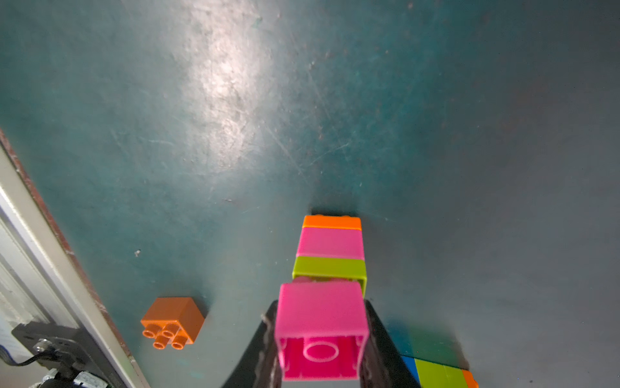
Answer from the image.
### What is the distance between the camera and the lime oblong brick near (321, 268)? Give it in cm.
Approximately 9.3 centimetres.

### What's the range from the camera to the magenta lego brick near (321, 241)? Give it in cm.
I'd estimate 10.7 centimetres.

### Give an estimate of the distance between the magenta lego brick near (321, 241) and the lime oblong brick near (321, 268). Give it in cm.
approx 1.6 centimetres

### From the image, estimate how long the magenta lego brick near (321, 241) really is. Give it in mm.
Best guess, 31 millimetres.

